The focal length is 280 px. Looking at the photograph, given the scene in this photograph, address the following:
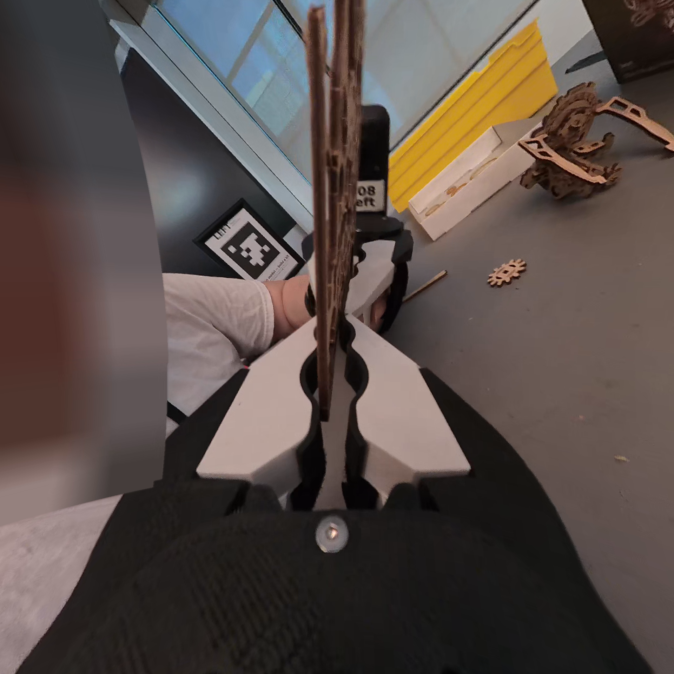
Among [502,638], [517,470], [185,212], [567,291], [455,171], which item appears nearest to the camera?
[502,638]

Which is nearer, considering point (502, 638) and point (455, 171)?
point (502, 638)

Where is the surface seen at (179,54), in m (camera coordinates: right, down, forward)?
(-1.312, -2.348, 2.351)

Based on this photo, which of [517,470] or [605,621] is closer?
[605,621]

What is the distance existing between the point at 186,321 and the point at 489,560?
0.43m

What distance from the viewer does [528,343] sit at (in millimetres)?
177

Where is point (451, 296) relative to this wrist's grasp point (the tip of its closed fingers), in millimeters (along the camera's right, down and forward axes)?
(114, -26, 123)

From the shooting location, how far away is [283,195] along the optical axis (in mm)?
2798

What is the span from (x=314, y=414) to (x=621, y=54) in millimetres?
479

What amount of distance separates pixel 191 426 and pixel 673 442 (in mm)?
166

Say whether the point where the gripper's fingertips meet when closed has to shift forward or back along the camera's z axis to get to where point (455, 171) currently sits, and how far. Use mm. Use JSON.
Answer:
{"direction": "forward", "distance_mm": 351}

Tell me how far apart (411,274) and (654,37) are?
0.959 ft

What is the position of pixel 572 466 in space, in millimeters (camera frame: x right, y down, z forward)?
(100, 55, 121)

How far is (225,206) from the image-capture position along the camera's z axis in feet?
4.96

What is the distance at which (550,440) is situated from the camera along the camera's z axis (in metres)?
0.13

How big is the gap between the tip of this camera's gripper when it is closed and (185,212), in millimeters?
1749

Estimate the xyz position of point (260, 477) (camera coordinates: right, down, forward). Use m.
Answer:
(-0.017, 0.032, 0.064)

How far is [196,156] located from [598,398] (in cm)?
177.5

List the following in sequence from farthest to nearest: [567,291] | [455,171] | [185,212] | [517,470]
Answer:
[185,212], [455,171], [567,291], [517,470]

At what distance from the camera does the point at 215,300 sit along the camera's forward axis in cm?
44.0

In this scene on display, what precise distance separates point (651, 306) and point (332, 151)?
176 mm

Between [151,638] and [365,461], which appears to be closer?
[151,638]

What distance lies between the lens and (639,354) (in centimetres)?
13.1

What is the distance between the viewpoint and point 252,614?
41 mm

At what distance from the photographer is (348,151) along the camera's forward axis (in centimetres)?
9.4

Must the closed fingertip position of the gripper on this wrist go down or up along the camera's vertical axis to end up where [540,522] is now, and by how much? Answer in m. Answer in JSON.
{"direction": "down", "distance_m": 0.049}

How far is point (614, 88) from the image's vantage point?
31.9 centimetres
